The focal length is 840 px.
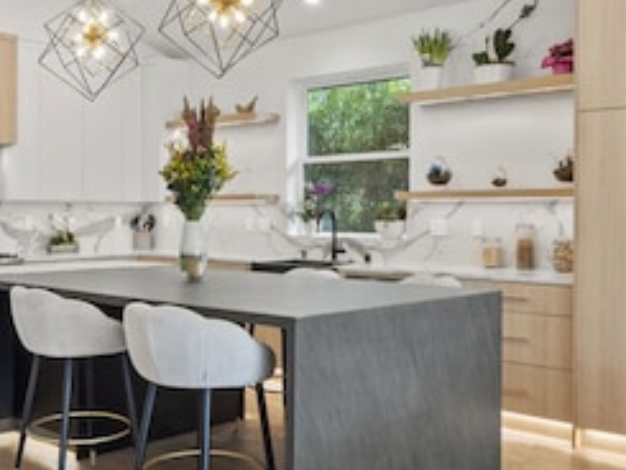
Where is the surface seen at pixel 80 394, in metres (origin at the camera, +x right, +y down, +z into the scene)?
(-1.18, 0.81, 4.14)

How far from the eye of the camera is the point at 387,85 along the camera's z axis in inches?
241

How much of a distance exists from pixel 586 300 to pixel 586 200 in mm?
509

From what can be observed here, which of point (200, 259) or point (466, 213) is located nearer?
point (200, 259)

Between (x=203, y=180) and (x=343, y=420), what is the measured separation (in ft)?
4.27

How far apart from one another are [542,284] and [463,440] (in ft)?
4.73

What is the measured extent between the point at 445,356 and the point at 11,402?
2397 millimetres

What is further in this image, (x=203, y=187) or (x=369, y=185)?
(x=369, y=185)

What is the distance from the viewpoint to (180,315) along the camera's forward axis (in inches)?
106

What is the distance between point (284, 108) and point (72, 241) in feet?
6.66

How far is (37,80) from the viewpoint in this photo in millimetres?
6194

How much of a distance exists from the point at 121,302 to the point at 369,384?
3.13 feet

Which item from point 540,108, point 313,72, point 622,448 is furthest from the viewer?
point 313,72

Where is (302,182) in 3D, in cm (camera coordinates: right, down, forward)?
(-10, -41, 655)

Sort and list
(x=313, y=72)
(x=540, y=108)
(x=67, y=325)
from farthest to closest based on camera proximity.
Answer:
(x=313, y=72) > (x=540, y=108) > (x=67, y=325)

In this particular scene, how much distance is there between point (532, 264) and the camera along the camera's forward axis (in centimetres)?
526

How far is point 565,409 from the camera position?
465 cm

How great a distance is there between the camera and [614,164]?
445 cm

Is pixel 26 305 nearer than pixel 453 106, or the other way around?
pixel 26 305

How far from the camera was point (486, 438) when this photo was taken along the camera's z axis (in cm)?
372

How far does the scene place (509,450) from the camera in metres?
4.48

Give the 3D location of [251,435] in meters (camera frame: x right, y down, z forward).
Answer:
(-0.34, 1.07, 4.50)

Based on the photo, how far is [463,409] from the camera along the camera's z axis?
354 centimetres
